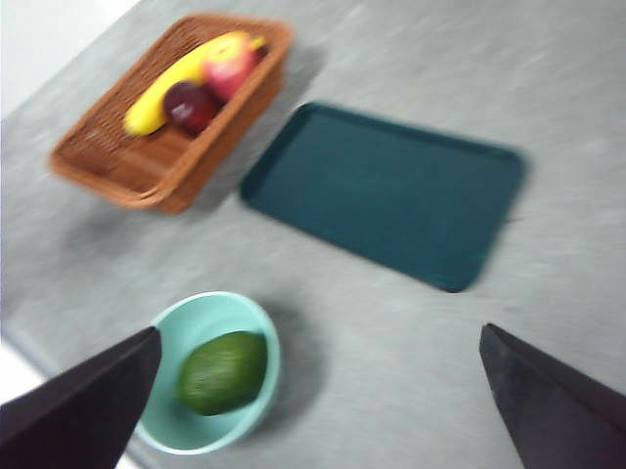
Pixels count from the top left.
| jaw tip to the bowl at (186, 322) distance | 28.0 centimeters |
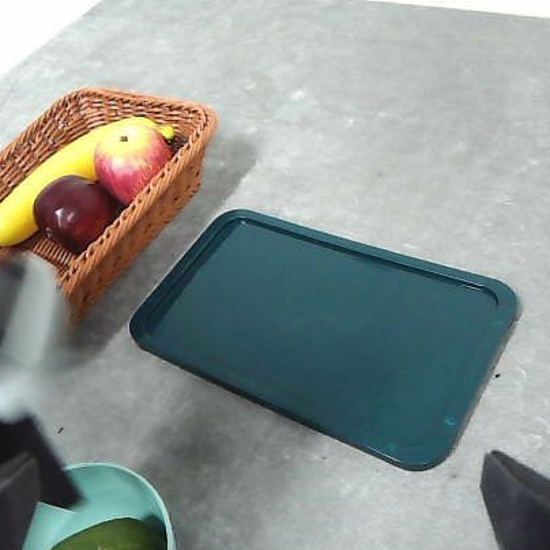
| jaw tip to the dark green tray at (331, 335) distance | 33.9 centimeters |
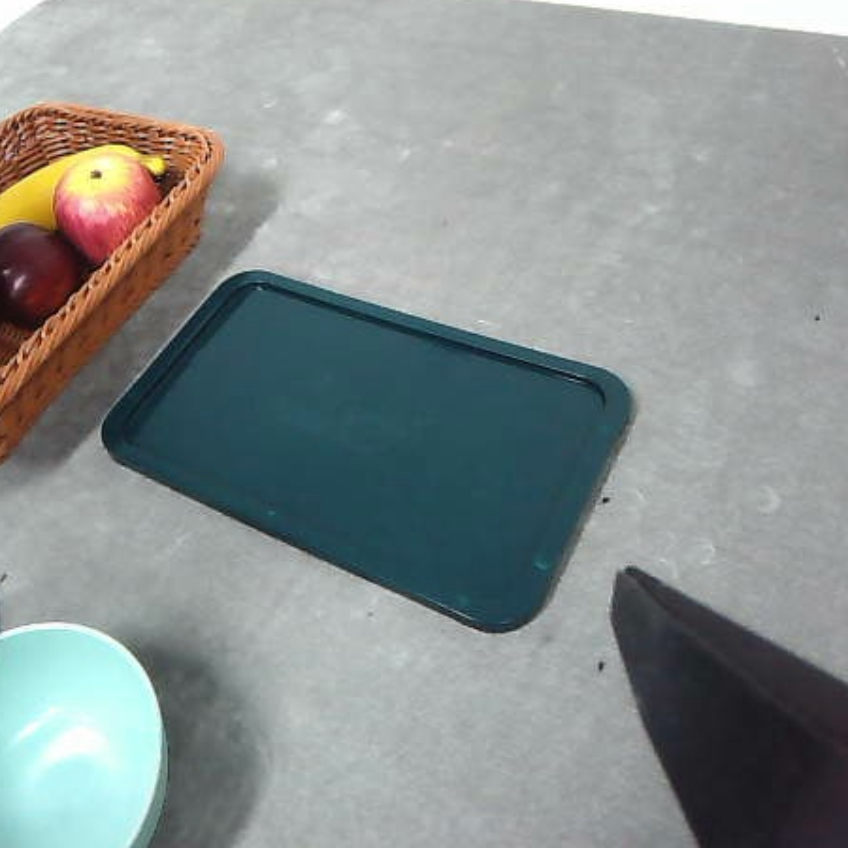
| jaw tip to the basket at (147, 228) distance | 43.0 centimeters |
